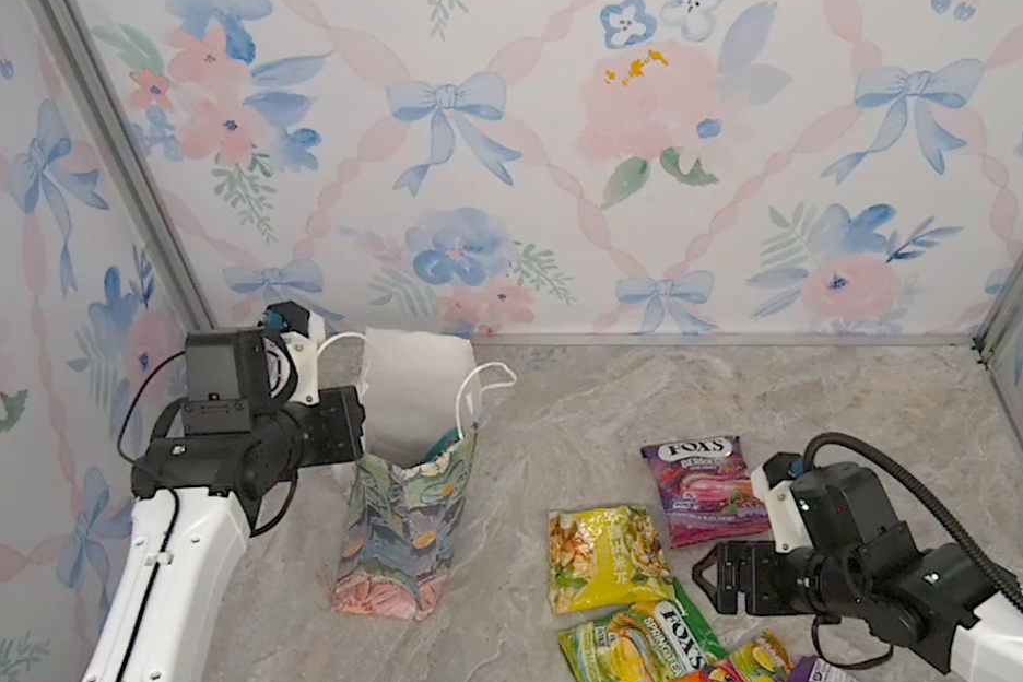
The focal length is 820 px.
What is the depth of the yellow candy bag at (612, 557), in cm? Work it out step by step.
Physical size ≈ 12.6 cm
Endpoints: (612, 503), (612, 611)
Apparent size = 611 - 503 = 108 px
Depth = focal length · physical size / apparent size = 820 · 12.6 / 108 = 95.7 cm
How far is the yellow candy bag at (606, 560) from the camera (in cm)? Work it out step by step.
Physical size ≈ 14.2 cm
Endpoints: (547, 560), (666, 560)
Apparent size = 666 - 547 = 119 px
Depth = focal length · physical size / apparent size = 820 · 14.2 / 119 = 97.8 cm
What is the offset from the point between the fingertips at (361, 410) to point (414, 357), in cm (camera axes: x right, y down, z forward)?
4.2, -5.9, 7.2
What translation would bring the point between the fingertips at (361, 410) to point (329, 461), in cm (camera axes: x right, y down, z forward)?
-0.5, 4.7, -9.7
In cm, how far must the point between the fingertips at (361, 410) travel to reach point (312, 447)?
12.7
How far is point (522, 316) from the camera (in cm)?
123.7
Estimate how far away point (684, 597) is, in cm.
95.2
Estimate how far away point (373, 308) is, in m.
1.219
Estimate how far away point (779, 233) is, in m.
1.131
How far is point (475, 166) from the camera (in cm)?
105.0
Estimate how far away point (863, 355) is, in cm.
121.9
